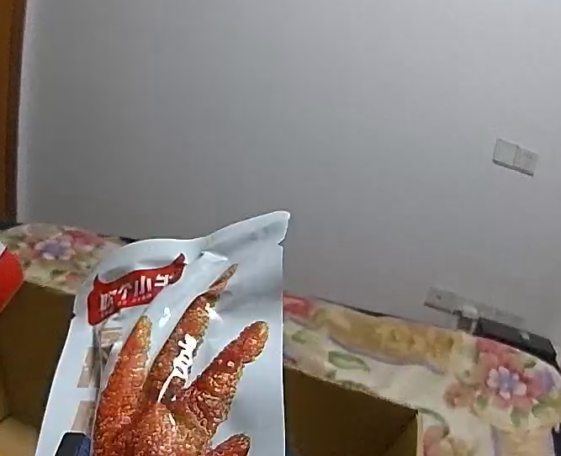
Operator: If you measured straight from the spot at pixel <187, 6> to the spot at pixel <336, 37> with a ruler, what would you get?
Robot: 0.55 m.
Operator: At what distance from the camera does the spot at pixel <187, 6> appear?
Robot: 1.80 m.
Operator: The spot at pixel <531, 394>: more than 1.3 m from the lens or not?
Robot: No.
Operator: Check: the spot at pixel <351, 175> nearer than 3 m to camera?
Robot: Yes.
